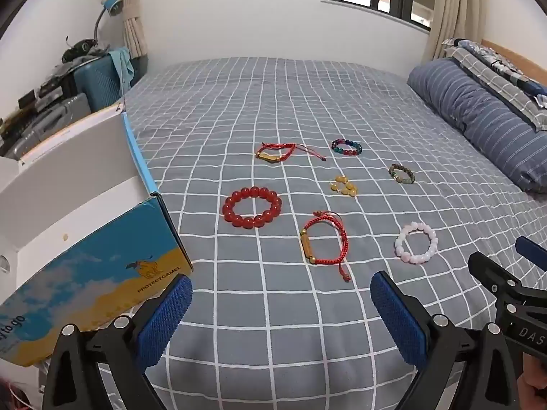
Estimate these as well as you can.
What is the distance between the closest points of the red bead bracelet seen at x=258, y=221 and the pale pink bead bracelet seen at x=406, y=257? 0.157 m
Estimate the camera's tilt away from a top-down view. 46 degrees
